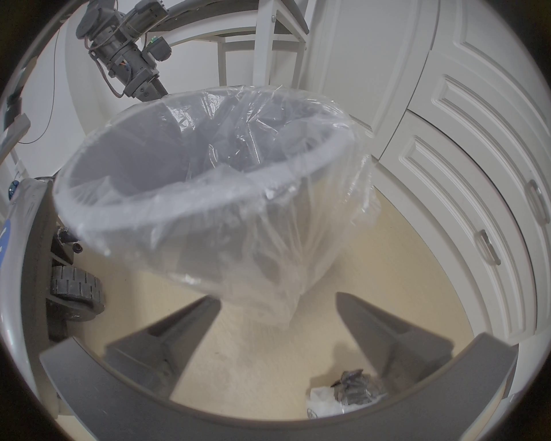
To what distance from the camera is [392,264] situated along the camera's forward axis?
28.8cm

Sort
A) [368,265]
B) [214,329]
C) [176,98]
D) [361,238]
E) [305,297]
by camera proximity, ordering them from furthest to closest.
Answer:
[361,238] → [368,265] → [305,297] → [214,329] → [176,98]

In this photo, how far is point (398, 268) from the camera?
283mm

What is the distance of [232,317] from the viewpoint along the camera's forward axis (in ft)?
0.69

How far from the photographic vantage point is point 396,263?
290 millimetres

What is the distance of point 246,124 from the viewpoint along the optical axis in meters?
0.17

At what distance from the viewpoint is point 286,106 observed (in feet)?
0.45

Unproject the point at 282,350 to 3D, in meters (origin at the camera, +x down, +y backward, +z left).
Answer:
(0.202, -0.187, -0.011)

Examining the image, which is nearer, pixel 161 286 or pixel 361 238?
pixel 161 286

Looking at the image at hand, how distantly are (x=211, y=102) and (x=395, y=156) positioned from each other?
1.538 feet

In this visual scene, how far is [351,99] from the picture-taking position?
0.38 meters

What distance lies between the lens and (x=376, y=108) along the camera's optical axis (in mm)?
321

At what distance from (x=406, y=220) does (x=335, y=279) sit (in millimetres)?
337

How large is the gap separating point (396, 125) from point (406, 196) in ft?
0.68

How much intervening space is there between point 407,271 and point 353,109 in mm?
508

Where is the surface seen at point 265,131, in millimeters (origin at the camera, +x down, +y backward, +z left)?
(-106, -160, 12)

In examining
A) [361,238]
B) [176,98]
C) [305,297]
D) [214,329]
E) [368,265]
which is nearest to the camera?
[176,98]

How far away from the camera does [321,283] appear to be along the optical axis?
0.26m

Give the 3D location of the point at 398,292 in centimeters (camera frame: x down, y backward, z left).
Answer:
(15.7, -25.0, -27.1)

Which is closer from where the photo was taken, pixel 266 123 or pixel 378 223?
pixel 266 123

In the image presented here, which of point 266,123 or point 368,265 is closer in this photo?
point 266,123

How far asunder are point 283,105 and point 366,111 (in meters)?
0.41

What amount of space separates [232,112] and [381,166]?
0.46m
